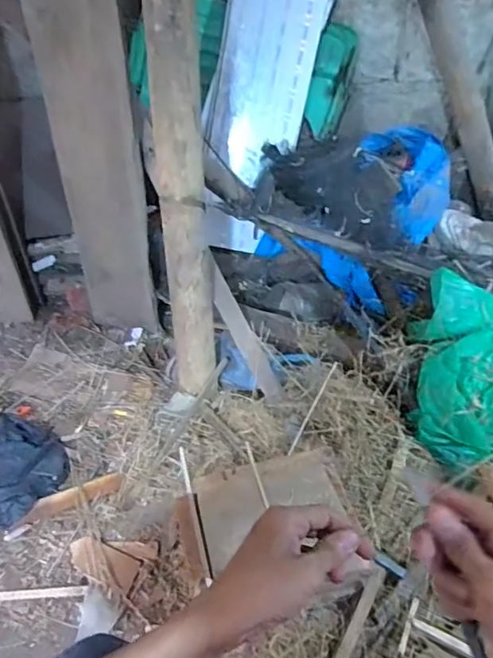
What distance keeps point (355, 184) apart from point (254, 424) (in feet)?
1.81

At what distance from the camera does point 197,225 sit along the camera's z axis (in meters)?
0.93

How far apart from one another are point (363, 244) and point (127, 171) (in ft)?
1.64

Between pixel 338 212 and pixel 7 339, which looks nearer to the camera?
pixel 338 212

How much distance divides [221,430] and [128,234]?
51.2 cm

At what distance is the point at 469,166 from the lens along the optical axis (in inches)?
55.61

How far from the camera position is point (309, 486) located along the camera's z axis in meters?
0.77

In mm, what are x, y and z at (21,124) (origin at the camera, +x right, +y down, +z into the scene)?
(-597, -539, 1321)

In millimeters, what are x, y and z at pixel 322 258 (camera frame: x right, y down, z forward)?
(168, -157, 1191)

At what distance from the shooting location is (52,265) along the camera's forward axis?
1.31 meters

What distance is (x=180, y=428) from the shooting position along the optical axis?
102.2 centimetres

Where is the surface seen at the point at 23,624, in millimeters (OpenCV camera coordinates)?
(-376, 498, 804)

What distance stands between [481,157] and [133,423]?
1089 mm

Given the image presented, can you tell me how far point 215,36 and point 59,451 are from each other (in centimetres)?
102.2

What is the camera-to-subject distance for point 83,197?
109.4 cm

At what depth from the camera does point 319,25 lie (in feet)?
3.96

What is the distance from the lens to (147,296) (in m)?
1.22

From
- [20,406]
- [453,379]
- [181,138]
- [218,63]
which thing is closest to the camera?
[181,138]

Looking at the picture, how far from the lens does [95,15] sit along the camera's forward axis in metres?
0.87

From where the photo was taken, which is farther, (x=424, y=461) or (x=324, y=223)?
(x=324, y=223)

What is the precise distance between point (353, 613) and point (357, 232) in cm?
71.4

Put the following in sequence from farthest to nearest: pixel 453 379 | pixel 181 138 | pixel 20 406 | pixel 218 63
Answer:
1. pixel 218 63
2. pixel 20 406
3. pixel 453 379
4. pixel 181 138

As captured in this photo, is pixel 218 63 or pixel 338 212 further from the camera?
pixel 218 63
